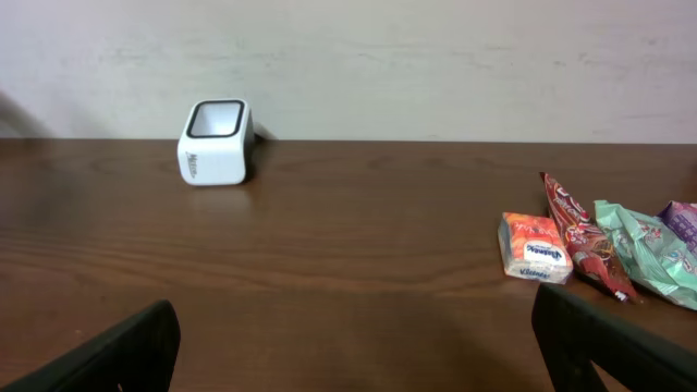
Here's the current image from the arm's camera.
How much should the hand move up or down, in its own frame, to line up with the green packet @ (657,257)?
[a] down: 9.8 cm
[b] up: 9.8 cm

a

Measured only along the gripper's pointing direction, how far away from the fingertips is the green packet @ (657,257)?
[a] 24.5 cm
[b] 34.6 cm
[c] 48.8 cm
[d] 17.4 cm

d

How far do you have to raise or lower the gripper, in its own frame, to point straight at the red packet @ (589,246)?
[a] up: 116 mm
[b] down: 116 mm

b

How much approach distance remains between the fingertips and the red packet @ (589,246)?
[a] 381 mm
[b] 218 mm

b

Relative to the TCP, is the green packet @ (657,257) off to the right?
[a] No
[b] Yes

b

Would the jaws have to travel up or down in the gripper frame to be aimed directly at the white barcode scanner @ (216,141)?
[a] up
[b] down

b

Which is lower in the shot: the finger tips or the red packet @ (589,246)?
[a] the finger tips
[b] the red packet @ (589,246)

a

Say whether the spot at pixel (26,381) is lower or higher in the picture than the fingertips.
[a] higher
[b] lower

b

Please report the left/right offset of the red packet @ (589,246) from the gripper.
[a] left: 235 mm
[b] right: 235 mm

b

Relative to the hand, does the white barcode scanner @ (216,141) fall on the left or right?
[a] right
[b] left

b

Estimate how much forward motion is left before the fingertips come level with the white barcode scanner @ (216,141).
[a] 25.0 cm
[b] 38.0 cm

b

